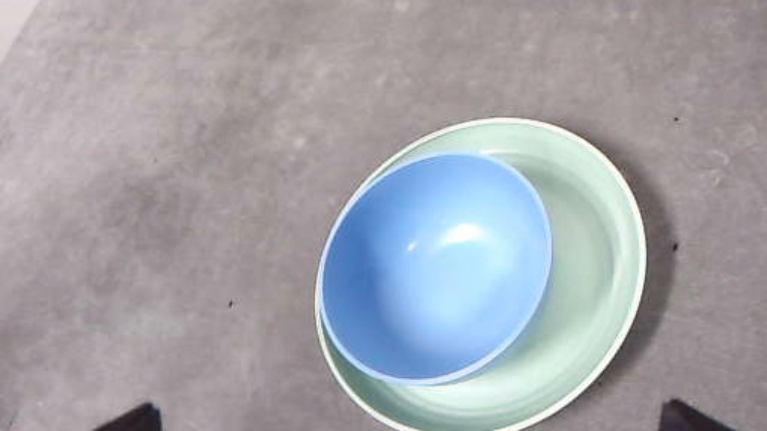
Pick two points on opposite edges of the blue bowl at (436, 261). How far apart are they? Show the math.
Physical size ≈ 13.2 cm
Edge pixels: (434, 155), (434, 383)
Size in the image = 383 - 155 = 228 px
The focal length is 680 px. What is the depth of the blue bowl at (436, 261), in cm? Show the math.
Depth = focal length * physical size / size in the image = 680 * 13.2 / 228 = 39.4 cm
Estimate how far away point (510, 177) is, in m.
0.374
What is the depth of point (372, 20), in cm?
54.1
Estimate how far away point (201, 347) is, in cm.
48.0
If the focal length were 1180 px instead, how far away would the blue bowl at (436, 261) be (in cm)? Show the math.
Depth = focal length * physical size / size in the image = 1180 * 13.2 / 228 = 68.3 cm
